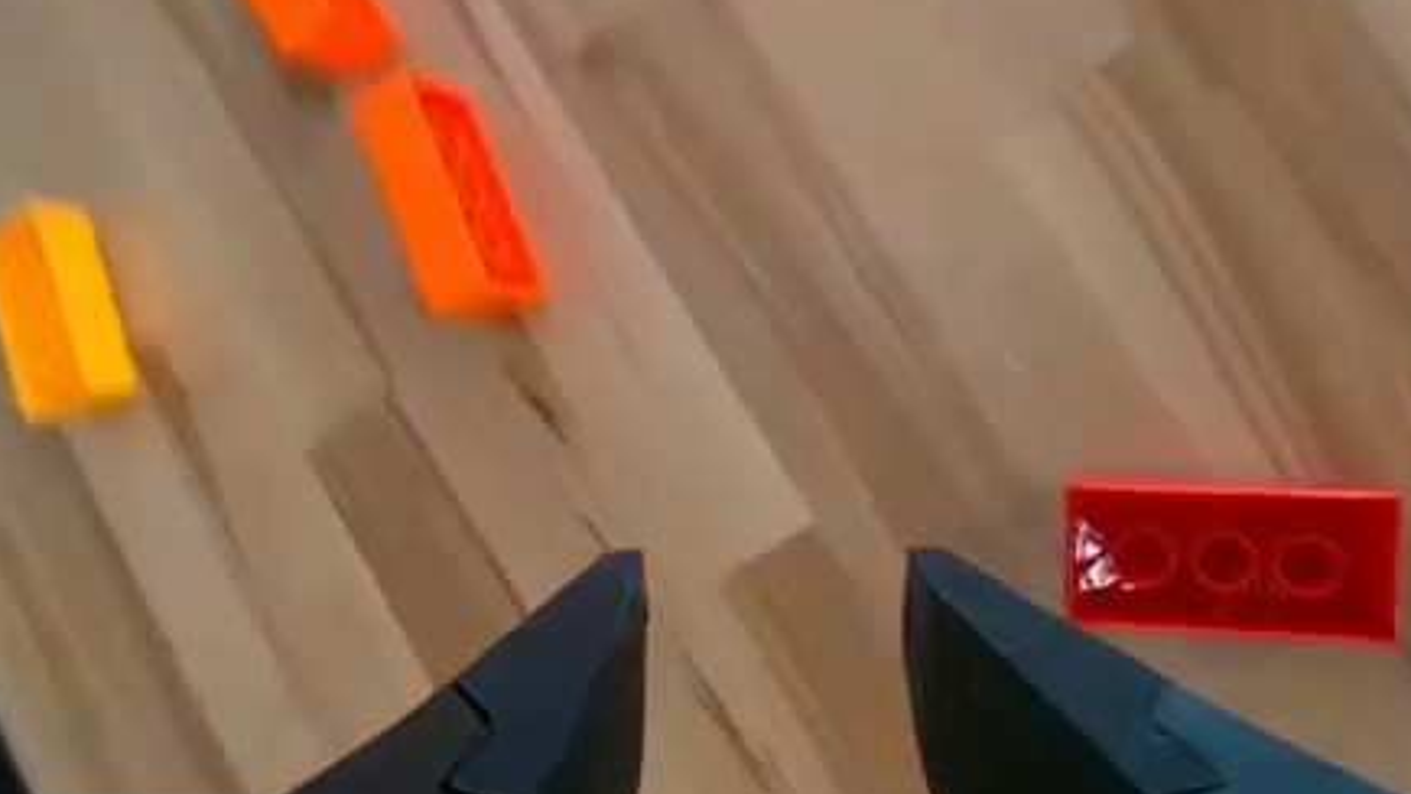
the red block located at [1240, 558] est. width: 31 mm
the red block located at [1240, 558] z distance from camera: 221 mm
